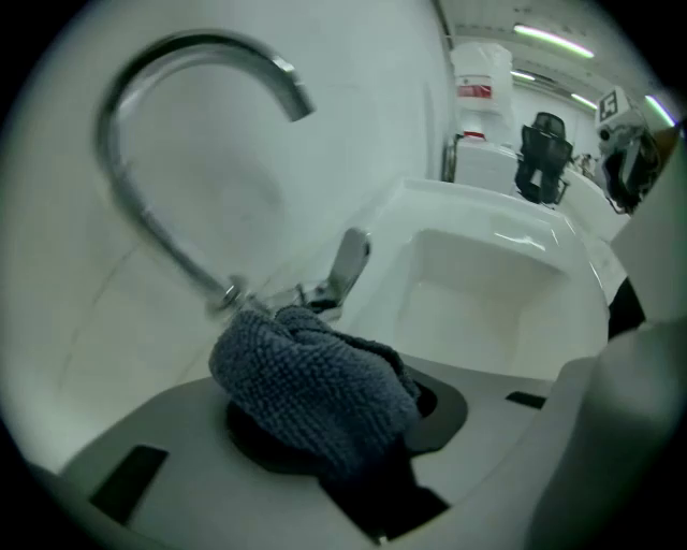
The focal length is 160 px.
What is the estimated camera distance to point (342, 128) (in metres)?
0.215

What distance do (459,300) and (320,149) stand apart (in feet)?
1.264

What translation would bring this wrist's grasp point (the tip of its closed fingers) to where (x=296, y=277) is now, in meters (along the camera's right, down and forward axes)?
(-0.075, -0.050, 0.119)

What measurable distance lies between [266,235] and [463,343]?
380mm

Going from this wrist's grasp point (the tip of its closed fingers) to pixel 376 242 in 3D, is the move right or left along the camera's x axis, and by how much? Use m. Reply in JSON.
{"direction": "right", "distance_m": 0.052}

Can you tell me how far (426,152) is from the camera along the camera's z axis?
27.02 inches

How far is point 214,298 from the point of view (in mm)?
91

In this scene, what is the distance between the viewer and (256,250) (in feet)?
0.570

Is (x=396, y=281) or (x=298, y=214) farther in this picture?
(x=396, y=281)

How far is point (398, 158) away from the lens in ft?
1.363

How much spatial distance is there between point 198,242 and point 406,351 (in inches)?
13.56

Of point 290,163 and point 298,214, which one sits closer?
point 290,163

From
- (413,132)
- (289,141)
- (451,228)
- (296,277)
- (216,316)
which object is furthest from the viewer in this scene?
(413,132)

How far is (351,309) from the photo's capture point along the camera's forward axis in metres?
0.206

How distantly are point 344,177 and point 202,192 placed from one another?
21.8 centimetres

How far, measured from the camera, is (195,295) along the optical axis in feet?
0.421

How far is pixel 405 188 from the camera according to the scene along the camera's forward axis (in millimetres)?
403

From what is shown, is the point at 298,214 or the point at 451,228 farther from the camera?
the point at 451,228

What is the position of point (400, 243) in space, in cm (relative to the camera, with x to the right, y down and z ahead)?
(10.3, -5.7, 27.6)

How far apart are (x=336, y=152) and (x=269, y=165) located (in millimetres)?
126

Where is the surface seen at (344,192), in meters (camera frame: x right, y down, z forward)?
(0.002, -0.147, 0.269)

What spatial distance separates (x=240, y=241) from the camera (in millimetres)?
155

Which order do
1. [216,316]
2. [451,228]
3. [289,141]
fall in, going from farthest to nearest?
[451,228]
[289,141]
[216,316]

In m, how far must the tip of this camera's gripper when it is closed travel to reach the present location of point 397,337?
0.215

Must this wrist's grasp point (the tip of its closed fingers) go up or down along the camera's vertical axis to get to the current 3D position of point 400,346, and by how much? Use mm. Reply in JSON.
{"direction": "down", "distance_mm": 81}

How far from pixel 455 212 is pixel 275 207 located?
0.365m

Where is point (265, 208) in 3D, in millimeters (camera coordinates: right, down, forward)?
(-88, -76, 167)
